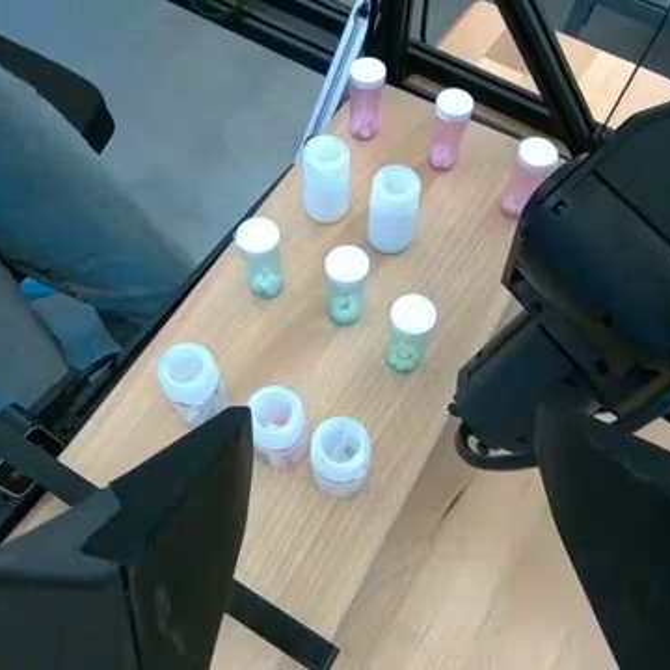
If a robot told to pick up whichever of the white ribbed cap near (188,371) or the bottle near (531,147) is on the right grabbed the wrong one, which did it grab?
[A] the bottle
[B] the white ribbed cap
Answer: [B] the white ribbed cap
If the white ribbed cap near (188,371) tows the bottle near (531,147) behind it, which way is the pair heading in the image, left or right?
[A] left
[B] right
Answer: [A] left
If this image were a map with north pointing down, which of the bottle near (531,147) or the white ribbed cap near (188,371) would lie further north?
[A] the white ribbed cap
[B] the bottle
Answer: [A] the white ribbed cap
